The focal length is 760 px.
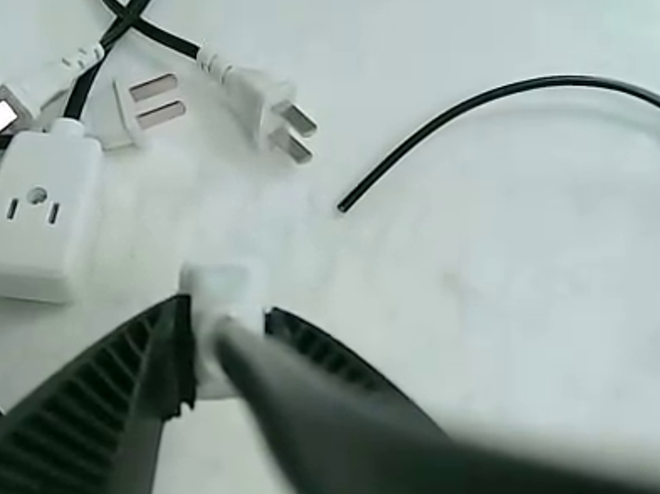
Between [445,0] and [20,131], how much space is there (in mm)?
162

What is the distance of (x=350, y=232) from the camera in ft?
0.784

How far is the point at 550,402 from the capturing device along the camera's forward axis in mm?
219

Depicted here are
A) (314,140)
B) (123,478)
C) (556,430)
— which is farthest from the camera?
(314,140)

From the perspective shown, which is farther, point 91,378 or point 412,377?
point 412,377

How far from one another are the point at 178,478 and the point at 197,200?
0.085 meters

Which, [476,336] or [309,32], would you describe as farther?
[309,32]

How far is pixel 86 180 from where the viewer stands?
0.708 feet

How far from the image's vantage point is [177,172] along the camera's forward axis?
24.4cm

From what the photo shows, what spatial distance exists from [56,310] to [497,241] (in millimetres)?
135

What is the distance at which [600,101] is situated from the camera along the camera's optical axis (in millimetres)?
270

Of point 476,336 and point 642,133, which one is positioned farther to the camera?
point 642,133

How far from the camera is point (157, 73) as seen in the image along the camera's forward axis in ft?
0.861

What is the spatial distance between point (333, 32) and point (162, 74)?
65mm

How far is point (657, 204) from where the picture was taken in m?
0.252

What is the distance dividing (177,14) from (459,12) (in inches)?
4.12

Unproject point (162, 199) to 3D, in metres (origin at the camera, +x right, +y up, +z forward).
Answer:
(-0.054, 0.015, 0.239)

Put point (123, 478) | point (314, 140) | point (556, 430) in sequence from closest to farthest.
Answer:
point (123, 478), point (556, 430), point (314, 140)

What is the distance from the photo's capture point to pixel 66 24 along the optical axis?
0.271m

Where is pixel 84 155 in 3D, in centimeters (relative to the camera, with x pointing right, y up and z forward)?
(-7.3, 2.7, 22.0)

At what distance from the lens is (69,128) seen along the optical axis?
0.230 metres

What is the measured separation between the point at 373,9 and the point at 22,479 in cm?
23.2

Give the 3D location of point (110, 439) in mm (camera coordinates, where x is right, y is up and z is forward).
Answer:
(-29, -25, 100)
